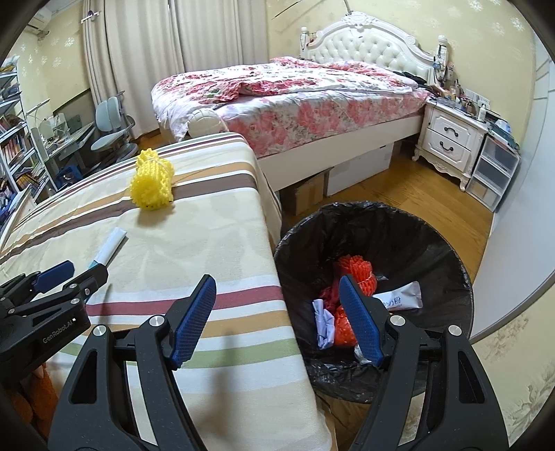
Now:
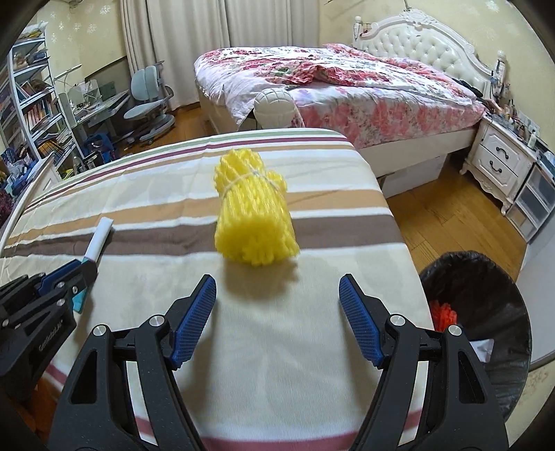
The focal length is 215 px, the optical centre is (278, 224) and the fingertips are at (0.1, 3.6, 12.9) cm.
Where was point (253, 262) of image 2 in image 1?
[147, 204]
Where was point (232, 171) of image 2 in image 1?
[141, 160]
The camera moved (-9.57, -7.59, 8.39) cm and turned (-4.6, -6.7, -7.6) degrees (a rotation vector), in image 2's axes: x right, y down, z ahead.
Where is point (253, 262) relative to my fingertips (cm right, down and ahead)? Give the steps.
Match in image 1: (147, 204)
Lens distortion: too large to triangulate
Estimated depth ~ 12.3 cm
Right of the camera = (x - centre x) * depth / focal length = (253 - 278) * 12.3 / 215 = -1.4 cm
Down from the camera = (y - centre y) * depth / focal length = (262 - 224) * 12.3 / 215 = 2.2 cm
Offset = (right, down, depth) - fingertips = (-1.4, 2.2, 12.3) - (0.1, 3.6, 12.9) = (-1.5, -1.4, -0.6) cm
Between the fingers? maybe
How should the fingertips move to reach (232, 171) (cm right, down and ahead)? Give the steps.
Match in image 1: (141, 160)
Lens distortion: too large to triangulate
Estimated depth ~ 13.0 cm
Right of the camera ~ -2.9 cm
Down from the camera ~ -3.3 cm
Offset = (right, down, depth) - fingertips = (-2.9, -3.3, 13.0) - (0.1, 3.6, 12.9) = (-3.0, -6.9, 0.1) cm
Between the fingers? no
